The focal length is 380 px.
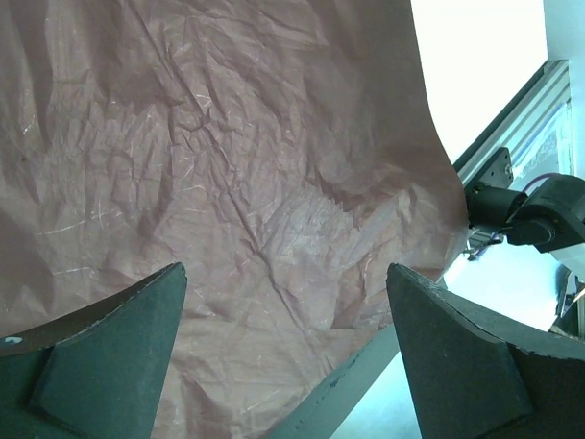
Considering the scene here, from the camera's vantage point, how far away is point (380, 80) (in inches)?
15.50

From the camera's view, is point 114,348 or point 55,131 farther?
point 55,131

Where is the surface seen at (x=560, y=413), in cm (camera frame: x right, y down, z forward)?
(4.1, 3.0, 5.7)

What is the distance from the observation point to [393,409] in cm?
53.7

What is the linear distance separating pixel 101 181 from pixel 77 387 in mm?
214

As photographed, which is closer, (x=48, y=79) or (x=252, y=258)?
(x=48, y=79)

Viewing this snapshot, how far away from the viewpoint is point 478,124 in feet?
1.714

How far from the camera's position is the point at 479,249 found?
0.559m

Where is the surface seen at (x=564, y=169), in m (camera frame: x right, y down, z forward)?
(0.508, -0.093, 0.701)

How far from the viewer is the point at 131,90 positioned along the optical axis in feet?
0.843

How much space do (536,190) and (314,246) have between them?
0.296 meters

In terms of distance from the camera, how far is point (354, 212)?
1.334 feet

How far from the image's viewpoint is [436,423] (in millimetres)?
100

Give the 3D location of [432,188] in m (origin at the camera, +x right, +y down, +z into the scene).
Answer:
(0.168, -0.037, 0.453)

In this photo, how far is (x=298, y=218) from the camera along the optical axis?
1.213 feet

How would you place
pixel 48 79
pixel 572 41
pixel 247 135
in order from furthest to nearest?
1. pixel 572 41
2. pixel 247 135
3. pixel 48 79

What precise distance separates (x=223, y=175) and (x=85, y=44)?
0.129 m

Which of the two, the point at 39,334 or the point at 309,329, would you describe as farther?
the point at 309,329

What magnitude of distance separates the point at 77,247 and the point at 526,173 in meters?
0.644

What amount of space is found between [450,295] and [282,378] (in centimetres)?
32.6

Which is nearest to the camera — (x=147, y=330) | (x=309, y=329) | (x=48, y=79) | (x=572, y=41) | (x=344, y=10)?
(x=147, y=330)

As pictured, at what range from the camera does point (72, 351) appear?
73 mm

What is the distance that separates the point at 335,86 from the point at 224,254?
0.619 feet
